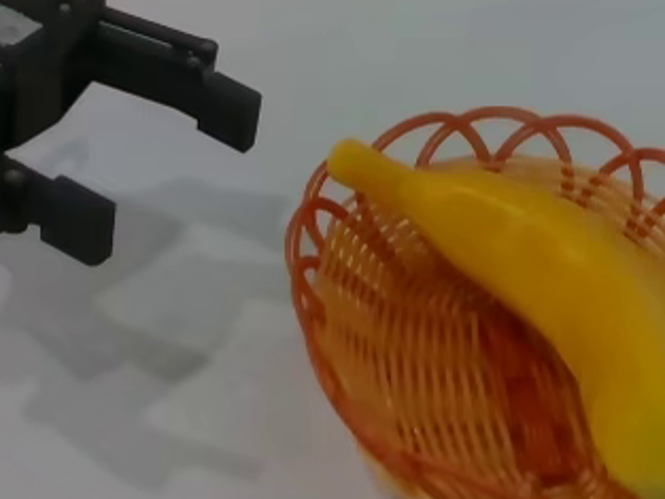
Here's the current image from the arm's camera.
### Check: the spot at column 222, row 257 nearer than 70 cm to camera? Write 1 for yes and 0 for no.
1

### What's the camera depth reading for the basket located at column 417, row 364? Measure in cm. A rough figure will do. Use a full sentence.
Measured from the camera, the basket located at column 417, row 364 is 36 cm away.

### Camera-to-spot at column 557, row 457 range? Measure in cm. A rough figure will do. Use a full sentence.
Along the camera's viewing axis, the spot at column 557, row 457 is 33 cm out.

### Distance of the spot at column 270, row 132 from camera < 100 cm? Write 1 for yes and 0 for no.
1

